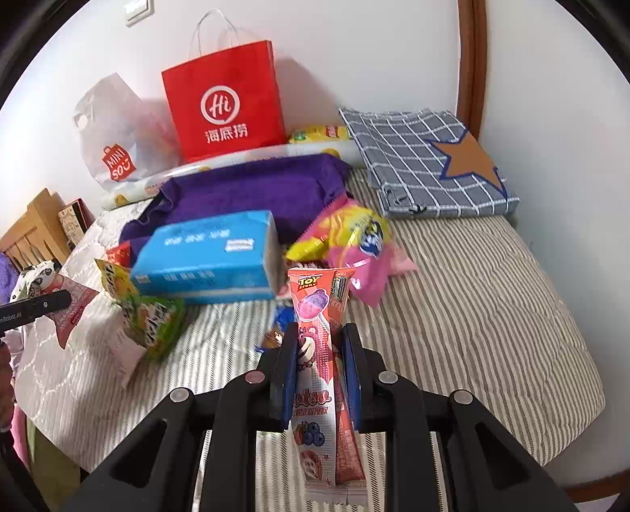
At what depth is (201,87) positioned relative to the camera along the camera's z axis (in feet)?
1.202

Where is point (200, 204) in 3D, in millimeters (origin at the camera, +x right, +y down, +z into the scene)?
(-204, -92, 400)

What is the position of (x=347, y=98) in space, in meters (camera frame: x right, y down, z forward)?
(0.075, -0.378, 0.501)

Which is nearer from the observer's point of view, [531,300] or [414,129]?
[531,300]

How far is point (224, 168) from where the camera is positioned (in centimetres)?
43.4

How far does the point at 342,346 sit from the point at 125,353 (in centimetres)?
22.7

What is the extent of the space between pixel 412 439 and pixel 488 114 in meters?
0.677

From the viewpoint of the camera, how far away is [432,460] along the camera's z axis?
0.124 feet

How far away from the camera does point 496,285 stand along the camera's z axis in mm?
233

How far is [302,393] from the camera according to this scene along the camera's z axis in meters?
0.087

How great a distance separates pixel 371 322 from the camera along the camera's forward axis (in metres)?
0.217

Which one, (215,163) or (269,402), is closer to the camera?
(269,402)

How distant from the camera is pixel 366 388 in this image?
6.8cm

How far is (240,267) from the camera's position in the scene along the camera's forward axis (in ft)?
0.674

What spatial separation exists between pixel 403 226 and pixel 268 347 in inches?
9.06

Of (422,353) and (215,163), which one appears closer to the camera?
(422,353)

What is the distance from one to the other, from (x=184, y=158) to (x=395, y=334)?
1.790ft

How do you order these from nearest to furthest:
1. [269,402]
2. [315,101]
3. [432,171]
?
[269,402] < [432,171] < [315,101]

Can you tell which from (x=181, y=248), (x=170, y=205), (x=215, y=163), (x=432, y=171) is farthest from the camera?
(x=215, y=163)

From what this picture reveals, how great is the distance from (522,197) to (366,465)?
55.4cm

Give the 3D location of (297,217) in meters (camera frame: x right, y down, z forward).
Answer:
(-0.020, -0.044, 0.281)

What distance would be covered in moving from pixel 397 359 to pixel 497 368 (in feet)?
0.336

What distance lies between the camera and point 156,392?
6.70 inches
